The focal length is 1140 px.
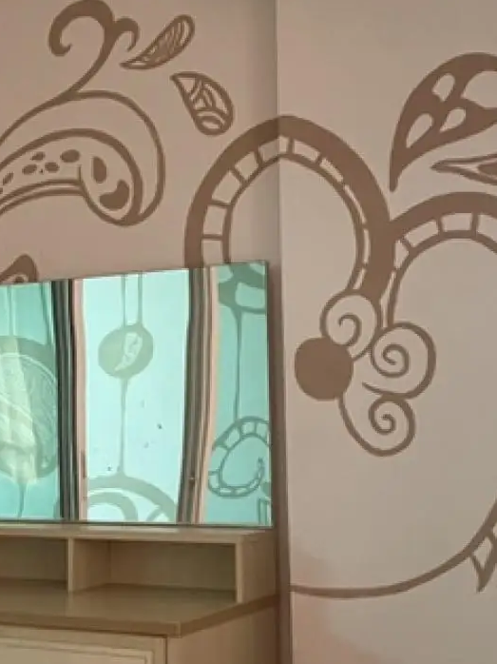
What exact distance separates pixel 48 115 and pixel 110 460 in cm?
95

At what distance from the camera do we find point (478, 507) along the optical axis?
2333mm

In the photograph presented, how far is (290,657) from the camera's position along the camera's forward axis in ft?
8.47

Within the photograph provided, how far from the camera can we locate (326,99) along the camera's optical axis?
2543mm

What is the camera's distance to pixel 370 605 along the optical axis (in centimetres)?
241

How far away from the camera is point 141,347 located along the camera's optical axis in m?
2.79

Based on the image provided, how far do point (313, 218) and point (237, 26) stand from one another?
1.87ft

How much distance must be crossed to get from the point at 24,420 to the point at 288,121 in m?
1.04

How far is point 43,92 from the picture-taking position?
9.98 feet

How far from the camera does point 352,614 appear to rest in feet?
7.97

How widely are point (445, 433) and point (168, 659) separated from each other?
0.73 metres

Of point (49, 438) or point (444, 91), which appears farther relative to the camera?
point (49, 438)

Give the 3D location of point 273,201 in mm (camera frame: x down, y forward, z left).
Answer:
(-311, 2702, -58)

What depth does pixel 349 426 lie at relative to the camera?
97.2 inches

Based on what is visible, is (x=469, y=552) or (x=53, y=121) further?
(x=53, y=121)

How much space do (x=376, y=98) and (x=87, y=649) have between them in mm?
1307

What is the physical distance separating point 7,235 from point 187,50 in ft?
2.33

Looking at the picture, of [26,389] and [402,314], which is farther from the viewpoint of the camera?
[26,389]

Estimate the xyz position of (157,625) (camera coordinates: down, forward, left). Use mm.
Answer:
(558, 2167, 175)

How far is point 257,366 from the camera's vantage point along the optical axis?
104 inches

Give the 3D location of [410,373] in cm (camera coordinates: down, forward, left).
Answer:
(9, 242, -34)
